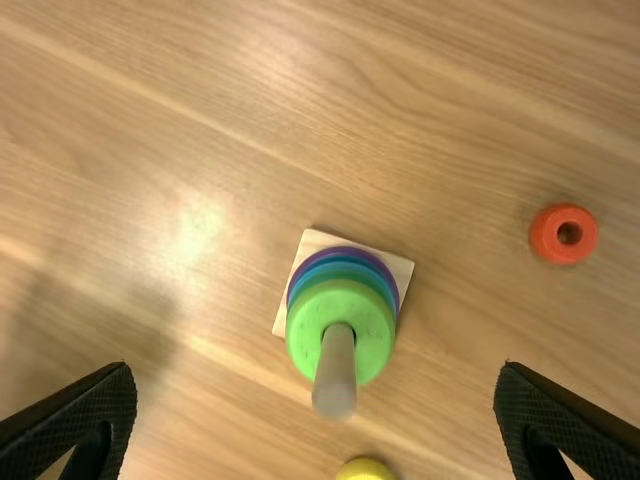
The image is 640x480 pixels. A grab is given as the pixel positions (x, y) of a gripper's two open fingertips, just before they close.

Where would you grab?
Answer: [[552, 276], [561, 189]]

